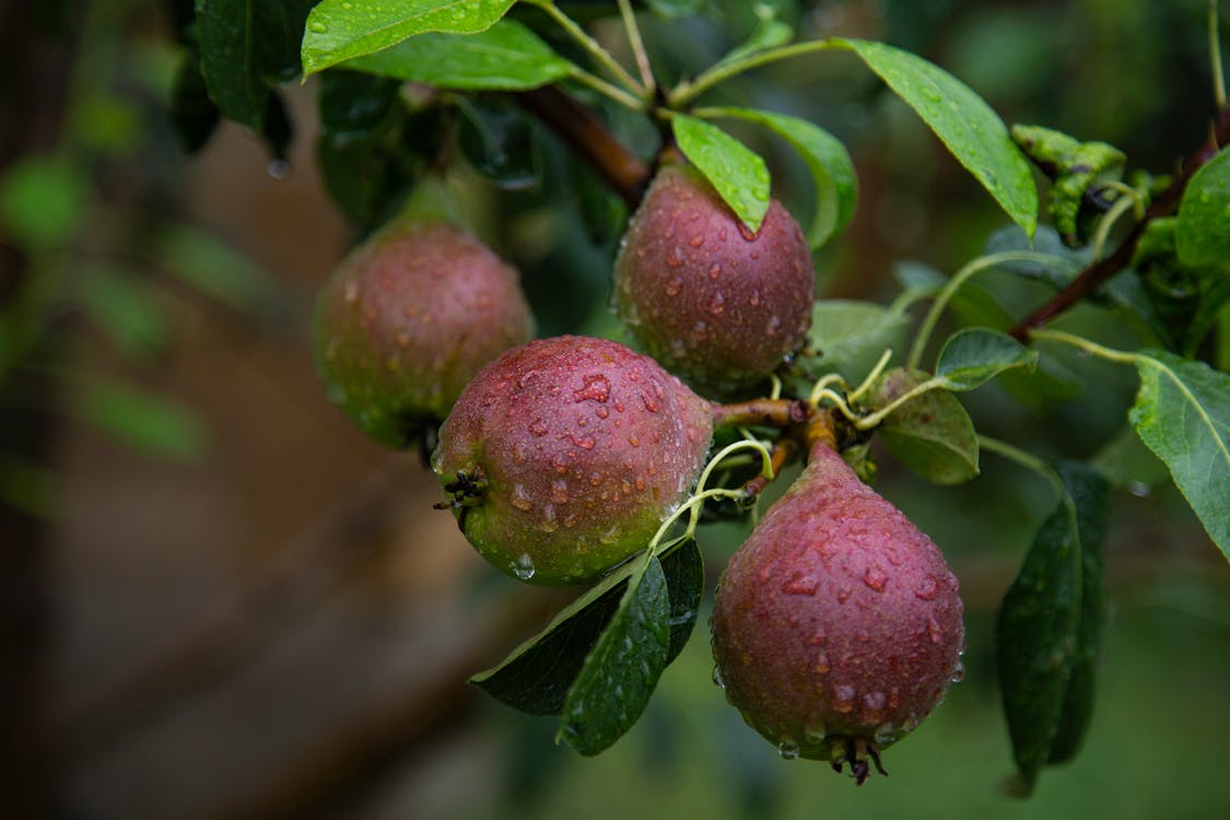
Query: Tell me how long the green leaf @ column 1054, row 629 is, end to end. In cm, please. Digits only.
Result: 7.0
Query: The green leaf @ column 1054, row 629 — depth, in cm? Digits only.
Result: 40.2
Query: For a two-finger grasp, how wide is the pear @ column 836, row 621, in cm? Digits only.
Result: 4.3
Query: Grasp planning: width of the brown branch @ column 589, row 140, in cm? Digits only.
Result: 0.9
